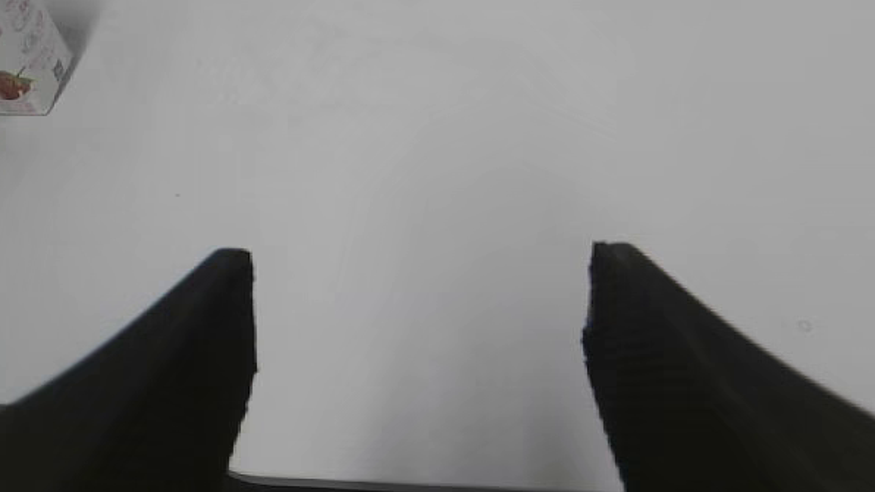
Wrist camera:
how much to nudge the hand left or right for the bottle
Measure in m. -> Left 0.217 m.
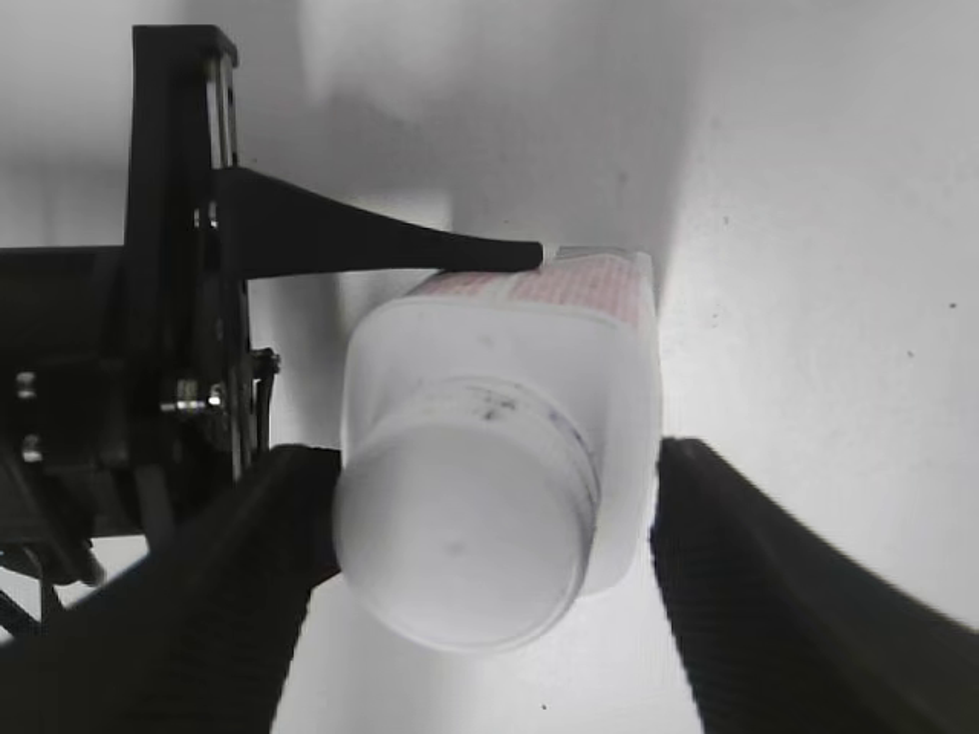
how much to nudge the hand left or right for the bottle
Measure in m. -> Right 0.002 m.
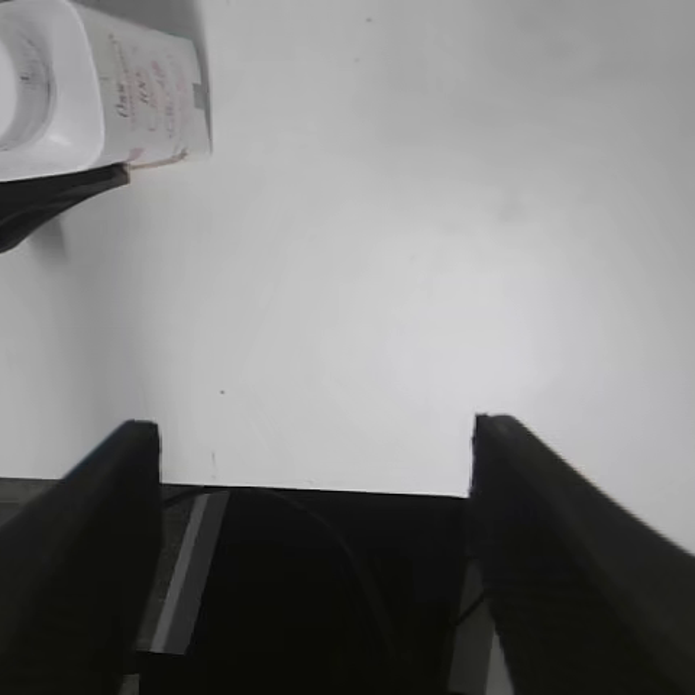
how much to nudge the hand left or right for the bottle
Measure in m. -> Left 0.082 m.
